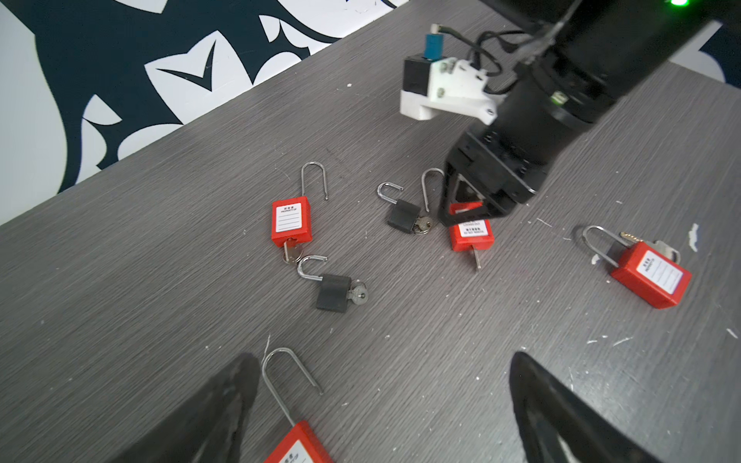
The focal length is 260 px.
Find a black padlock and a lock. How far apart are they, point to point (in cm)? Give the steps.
Black padlock: pixel (340, 290), depth ≈ 25.2 cm
Lock: pixel (647, 271), depth ≈ 24.1 cm
Gap in the image plane ≈ 28.7 cm
Depth gap = 25.2 - 24.1 = 1.1 cm
Straight-line distance = √(gap in the image plane² + depth gap²) = √(28.7² + 1.1²) = 28.7 cm
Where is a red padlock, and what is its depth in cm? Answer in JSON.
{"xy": [291, 211], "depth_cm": 28.5}
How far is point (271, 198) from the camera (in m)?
0.320
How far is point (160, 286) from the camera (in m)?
0.275
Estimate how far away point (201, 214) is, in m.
0.315
